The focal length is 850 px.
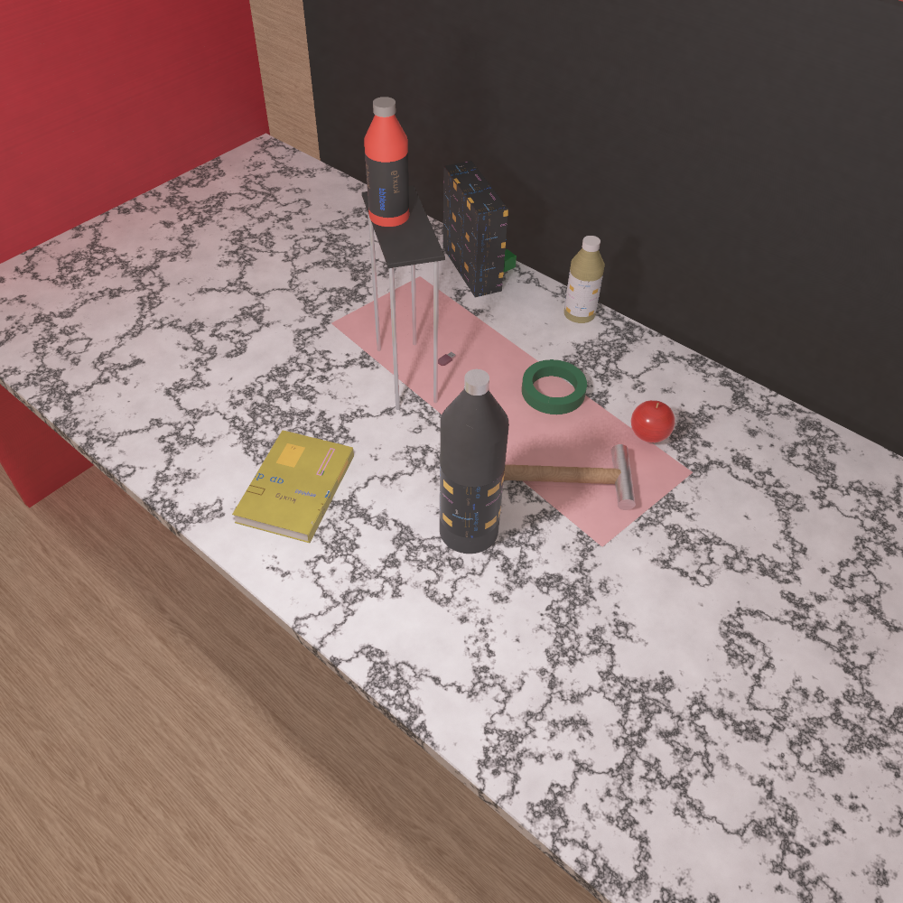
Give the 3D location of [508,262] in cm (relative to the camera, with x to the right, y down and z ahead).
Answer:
(11.2, -37.0, 165.1)

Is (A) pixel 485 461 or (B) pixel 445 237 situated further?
(B) pixel 445 237

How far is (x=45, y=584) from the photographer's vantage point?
1.89 meters

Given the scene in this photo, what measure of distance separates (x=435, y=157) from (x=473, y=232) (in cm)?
49.5

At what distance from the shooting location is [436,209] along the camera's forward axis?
79.76 inches

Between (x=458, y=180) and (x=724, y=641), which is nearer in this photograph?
(x=724, y=641)

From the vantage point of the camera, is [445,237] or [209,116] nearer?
[445,237]

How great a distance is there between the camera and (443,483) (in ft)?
3.73

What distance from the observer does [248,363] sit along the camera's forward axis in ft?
4.86

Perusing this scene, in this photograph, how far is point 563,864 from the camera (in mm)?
960

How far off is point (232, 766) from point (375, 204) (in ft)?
3.58

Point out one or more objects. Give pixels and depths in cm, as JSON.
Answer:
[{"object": "hammer", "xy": [584, 475], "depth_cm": 129.6}]

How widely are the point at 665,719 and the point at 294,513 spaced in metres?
0.58

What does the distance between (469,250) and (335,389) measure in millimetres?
376

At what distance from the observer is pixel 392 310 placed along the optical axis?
125.2 cm

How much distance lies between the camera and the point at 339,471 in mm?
1294

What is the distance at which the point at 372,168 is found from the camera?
116.5cm

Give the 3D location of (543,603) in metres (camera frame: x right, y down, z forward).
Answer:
(0.127, 0.211, 1.172)
